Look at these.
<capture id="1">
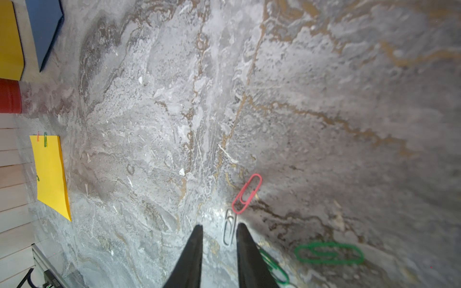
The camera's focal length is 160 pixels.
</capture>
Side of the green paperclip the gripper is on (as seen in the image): left
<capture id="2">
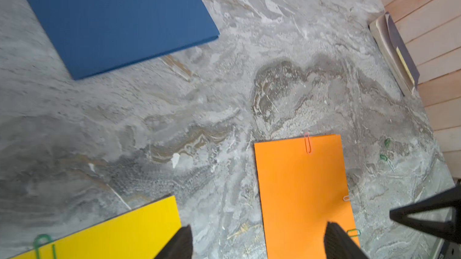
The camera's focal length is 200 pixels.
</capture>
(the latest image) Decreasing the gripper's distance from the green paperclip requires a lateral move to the left.
